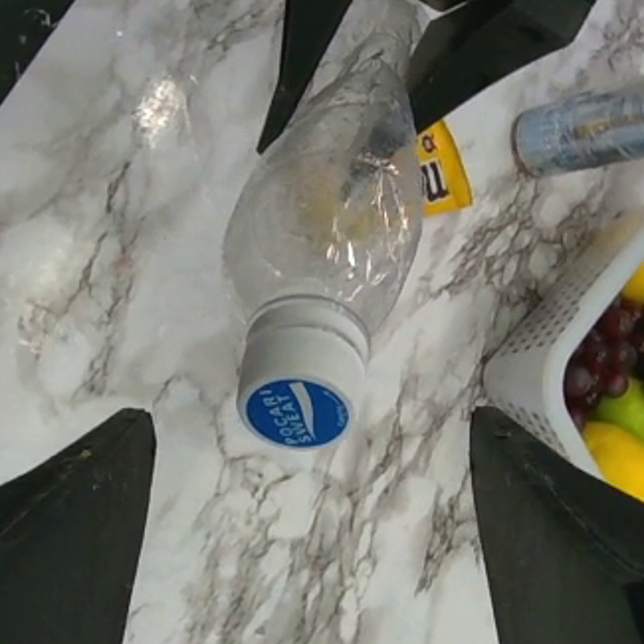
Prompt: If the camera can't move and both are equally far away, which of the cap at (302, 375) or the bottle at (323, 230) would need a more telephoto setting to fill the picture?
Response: the cap

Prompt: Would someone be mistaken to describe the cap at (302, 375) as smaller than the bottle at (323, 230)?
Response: no

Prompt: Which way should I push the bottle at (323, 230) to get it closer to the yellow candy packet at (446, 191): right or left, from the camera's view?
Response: right

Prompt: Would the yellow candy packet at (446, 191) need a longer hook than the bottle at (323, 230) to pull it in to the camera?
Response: yes

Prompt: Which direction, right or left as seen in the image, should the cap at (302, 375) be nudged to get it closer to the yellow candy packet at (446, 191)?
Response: right

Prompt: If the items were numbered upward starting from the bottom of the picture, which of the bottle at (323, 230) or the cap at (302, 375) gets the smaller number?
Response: the cap

